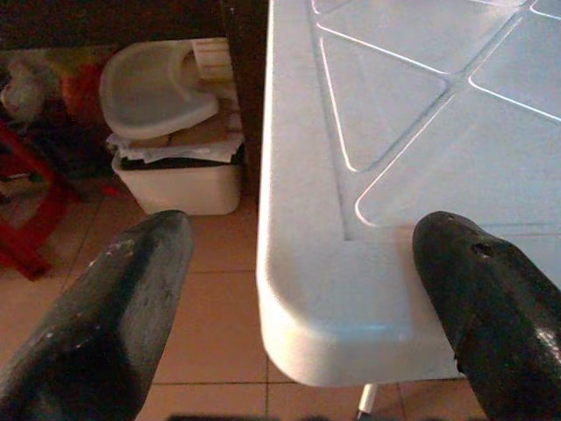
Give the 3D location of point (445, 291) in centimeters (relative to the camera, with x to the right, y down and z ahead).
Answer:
(3.7, 1.8, 8.2)

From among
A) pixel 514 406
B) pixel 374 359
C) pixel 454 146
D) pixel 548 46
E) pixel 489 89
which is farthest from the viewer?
pixel 548 46

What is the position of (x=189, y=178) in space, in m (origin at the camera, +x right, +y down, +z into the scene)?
(-0.223, -0.078, 0.842)

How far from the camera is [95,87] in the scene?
0.929 metres

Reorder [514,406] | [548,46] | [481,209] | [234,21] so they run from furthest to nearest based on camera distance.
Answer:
1. [234,21]
2. [548,46]
3. [481,209]
4. [514,406]

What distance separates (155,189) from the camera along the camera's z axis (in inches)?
34.08

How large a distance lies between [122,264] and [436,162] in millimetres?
113

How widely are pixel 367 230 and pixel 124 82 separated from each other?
0.979 m

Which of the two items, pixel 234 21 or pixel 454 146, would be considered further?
pixel 234 21

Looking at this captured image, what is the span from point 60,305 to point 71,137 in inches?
42.69

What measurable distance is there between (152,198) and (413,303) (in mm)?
880

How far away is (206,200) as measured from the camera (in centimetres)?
89.6

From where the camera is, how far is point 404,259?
0.334ft

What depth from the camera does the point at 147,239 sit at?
0.245 ft

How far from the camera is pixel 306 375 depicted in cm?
10.4

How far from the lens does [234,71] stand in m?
0.474

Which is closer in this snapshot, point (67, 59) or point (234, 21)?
point (234, 21)

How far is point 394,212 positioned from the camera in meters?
0.115

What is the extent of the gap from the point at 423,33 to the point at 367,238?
0.546 feet

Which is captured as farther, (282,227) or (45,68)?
(45,68)

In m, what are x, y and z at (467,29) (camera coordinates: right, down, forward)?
(0.112, -0.111, 0.216)

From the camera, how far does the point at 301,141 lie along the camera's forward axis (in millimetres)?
141
